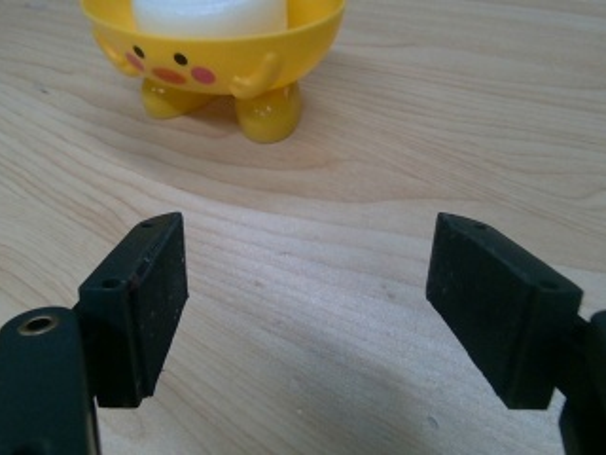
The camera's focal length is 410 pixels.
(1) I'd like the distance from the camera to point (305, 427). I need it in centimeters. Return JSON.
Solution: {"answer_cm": 12.3}
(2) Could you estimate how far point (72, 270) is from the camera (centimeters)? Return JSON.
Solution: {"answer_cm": 16.2}
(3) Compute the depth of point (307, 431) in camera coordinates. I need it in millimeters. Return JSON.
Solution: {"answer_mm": 123}
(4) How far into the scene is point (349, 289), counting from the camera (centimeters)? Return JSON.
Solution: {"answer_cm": 14.9}
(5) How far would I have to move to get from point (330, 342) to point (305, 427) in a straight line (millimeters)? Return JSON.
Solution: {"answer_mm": 27}
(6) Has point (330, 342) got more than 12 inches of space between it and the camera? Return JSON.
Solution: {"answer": false}
